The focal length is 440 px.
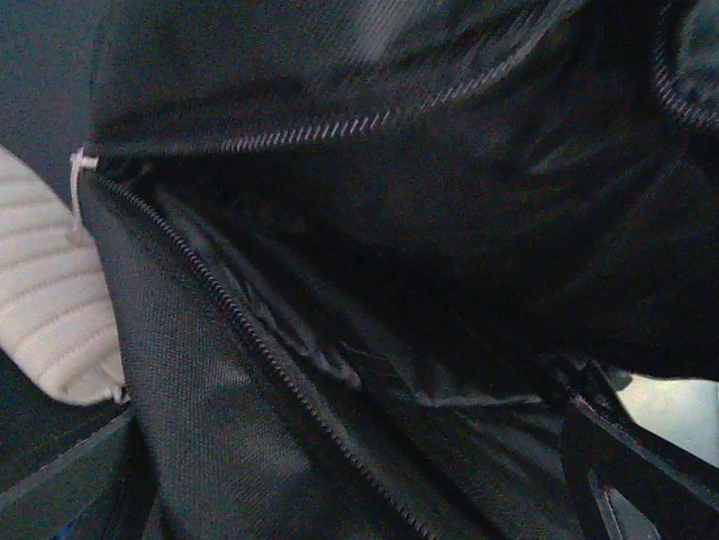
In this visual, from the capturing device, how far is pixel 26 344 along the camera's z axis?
270mm

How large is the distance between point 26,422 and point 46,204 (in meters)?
0.157

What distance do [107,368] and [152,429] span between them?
243mm

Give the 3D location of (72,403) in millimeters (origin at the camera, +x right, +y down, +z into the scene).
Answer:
(-187, 85, 283)

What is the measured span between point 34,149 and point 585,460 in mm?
486

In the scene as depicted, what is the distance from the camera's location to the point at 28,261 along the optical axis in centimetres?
29.6

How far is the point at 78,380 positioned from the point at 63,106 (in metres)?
0.311

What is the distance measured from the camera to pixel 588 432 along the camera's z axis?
0.083 metres

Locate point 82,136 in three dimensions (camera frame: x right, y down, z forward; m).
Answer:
(-0.274, -0.134, 0.428)

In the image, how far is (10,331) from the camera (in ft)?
0.892

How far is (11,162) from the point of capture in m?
0.332

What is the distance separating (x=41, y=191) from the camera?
0.333 metres

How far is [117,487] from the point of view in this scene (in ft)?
0.266

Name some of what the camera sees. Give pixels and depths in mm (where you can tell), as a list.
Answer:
- white ribbed pouch [44, 293]: 288 mm
- open zipper [242, 331]

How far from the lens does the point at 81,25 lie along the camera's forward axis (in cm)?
51.5

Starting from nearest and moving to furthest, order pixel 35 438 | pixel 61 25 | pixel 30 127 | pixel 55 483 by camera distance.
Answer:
1. pixel 55 483
2. pixel 35 438
3. pixel 30 127
4. pixel 61 25

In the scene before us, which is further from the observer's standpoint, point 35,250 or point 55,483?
point 35,250

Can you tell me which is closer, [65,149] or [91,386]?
[91,386]
